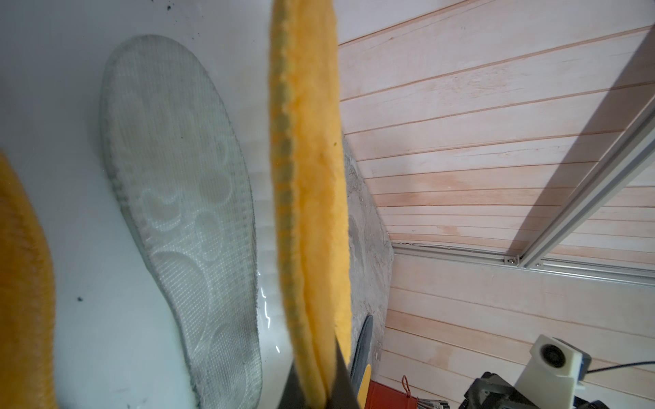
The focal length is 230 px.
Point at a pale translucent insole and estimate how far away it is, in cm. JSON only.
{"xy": [176, 166], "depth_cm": 13.9}
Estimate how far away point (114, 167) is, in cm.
11.1
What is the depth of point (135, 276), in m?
0.12
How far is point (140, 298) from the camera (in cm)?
12.5
